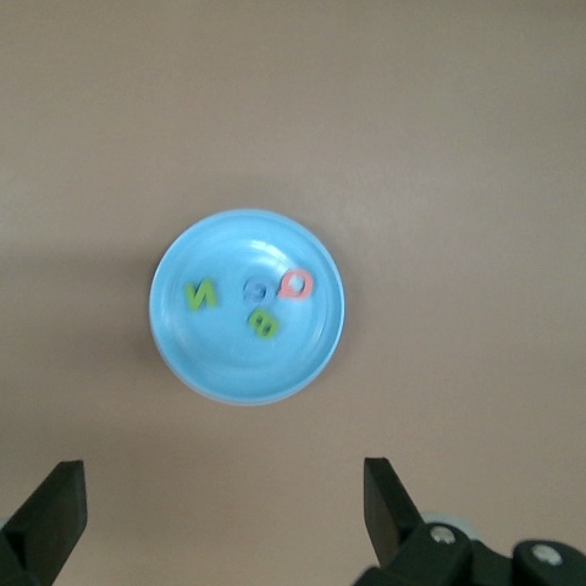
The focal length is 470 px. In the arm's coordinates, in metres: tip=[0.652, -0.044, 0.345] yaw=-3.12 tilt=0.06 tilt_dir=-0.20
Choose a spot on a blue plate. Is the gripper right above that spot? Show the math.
Blue plate: pixel (248, 298)
Going straight down, the gripper lands at: (262, 319)
Gap right in the picture ~ -0.015 m
Gap up in the picture ~ 0.022 m
Picture right, in the arm's axes = (cos(yaw), sin(yaw)) = (cos(-3.12), sin(-3.12)) = (-1.000, -0.022)
Picture up, in the arm's axes = (-sin(yaw), cos(yaw)) = (0.022, -1.000)
Move = gap right * picture right + gap up * picture up = -0.015 * (-1.000, -0.022) + 0.022 * (0.022, -1.000) = (0.015, -0.022) m
Goal = tip + move = (0.652, -0.044) + (0.015, -0.022) = (0.667, -0.066) m
Length of the move = sqrt(0.015**2 + (-0.022)**2) = 0.027 m
Lined up (within 0.02 m)? 0.027 >= 0.02, so no
